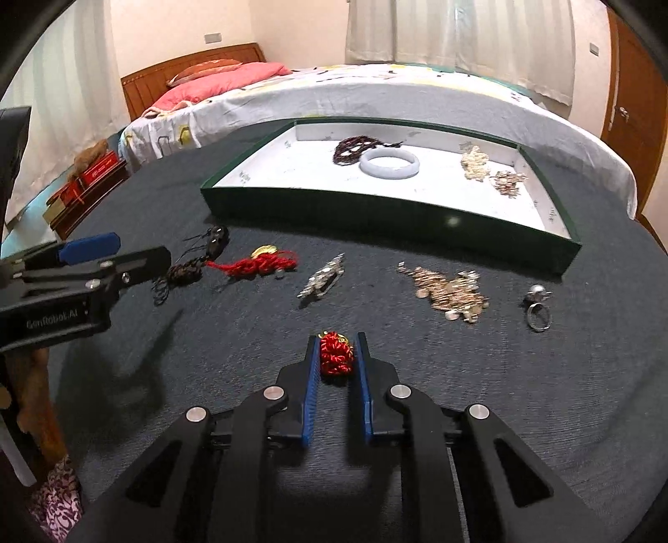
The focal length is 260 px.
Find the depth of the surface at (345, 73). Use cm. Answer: approximately 76.1 cm
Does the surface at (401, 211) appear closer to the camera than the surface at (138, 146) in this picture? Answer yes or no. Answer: yes
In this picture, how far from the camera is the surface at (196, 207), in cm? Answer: approximately 25.6 cm
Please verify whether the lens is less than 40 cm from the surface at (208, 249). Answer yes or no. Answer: yes
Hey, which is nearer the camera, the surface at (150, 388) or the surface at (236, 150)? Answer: the surface at (150, 388)
